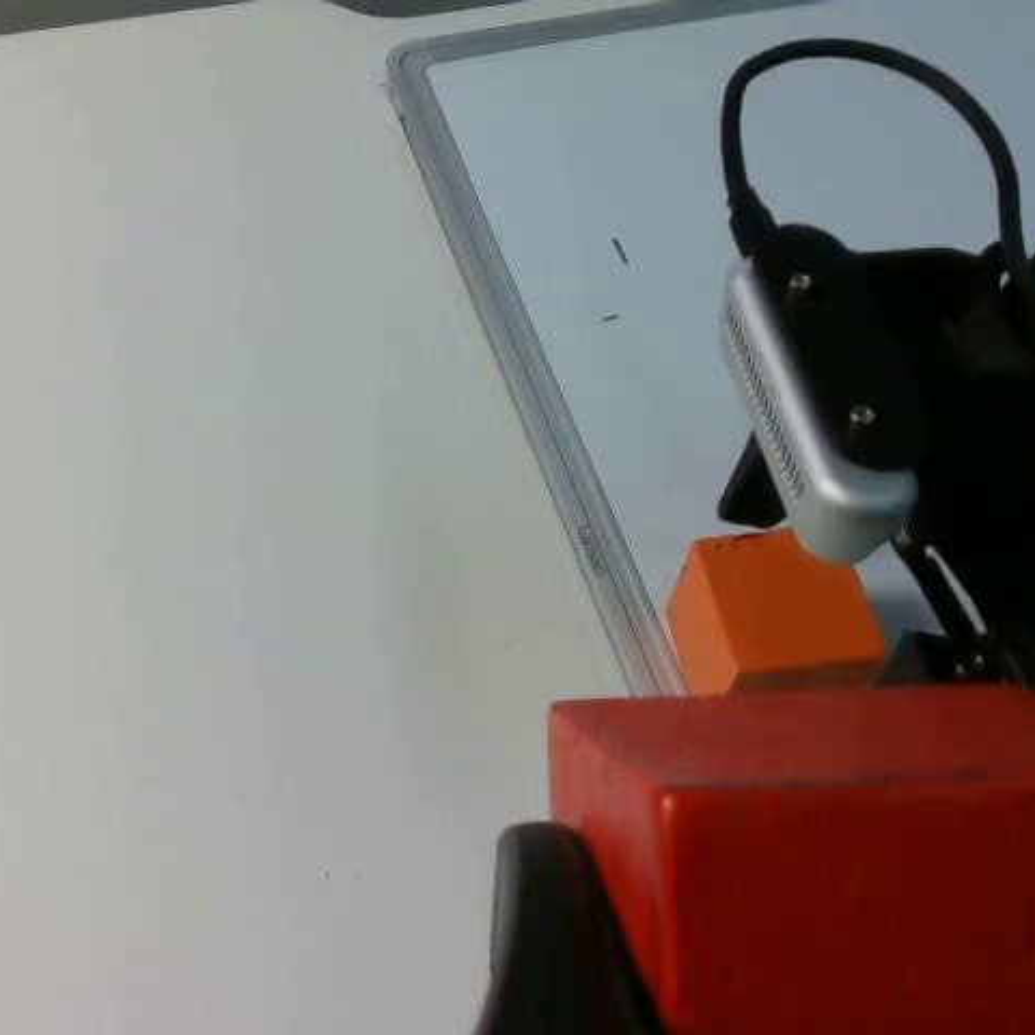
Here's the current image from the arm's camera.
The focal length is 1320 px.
**Question:** How much distance lies between the red cube at <842, 865> and the orange cube at <773, 613>, point to point? In centimeters, please. Leave out the unit.
**Answer:** 33.9

**Question:** Distance from camera: which is greater, the red cube at <842, 865> or the orange cube at <773, 613>?
**Answer:** orange cube

**Question:** the orange cube at <773, 613>, width
In centimeters, please. Leave out the unit.
**Answer:** 6.9

